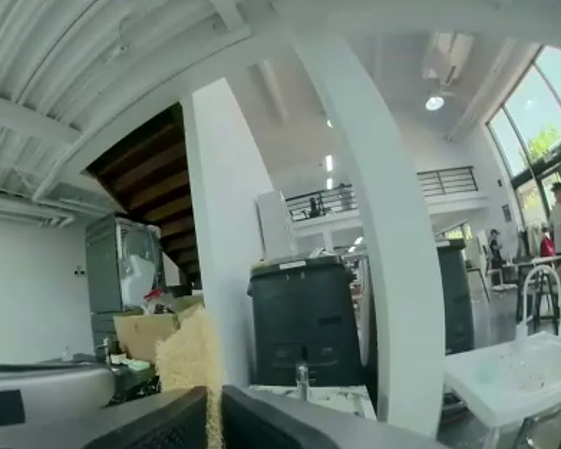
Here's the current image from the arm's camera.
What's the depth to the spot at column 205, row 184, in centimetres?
128.0 cm from the camera.
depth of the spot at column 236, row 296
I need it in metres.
I'd estimate 1.315 m.
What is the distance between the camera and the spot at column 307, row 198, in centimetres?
Estimated at 635.3 cm.
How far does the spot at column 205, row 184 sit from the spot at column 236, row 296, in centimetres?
I'd say 73.1 cm.
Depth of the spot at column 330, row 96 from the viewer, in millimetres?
Looks like 951 mm.
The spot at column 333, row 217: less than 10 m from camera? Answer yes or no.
yes
